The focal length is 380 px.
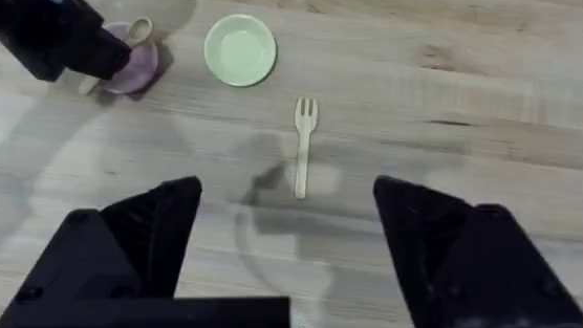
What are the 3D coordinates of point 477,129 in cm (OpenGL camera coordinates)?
(20.9, 3.9, -43.6)

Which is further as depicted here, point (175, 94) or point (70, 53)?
point (175, 94)

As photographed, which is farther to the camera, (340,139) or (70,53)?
(340,139)

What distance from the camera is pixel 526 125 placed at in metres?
0.436

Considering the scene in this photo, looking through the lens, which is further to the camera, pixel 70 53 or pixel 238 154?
pixel 238 154

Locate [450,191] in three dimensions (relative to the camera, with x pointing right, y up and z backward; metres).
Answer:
(0.179, -0.031, -0.437)

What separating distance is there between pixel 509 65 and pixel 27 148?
1.816 ft

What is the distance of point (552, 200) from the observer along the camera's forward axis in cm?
43.7

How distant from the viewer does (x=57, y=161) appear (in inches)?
16.99

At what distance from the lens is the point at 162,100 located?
0.432m

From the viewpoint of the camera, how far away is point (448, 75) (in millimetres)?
435

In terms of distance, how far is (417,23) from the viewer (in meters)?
0.434

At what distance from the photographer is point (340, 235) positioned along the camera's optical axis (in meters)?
0.436

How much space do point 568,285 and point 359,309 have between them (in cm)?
23.8

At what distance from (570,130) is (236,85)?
379mm

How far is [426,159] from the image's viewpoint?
0.435 meters

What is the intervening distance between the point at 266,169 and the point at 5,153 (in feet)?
0.980

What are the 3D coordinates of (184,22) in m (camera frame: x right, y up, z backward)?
(-0.122, 0.161, -0.431)

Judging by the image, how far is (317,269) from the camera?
43.6 centimetres

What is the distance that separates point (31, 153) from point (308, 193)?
0.319 metres

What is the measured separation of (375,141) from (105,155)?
12.09 inches
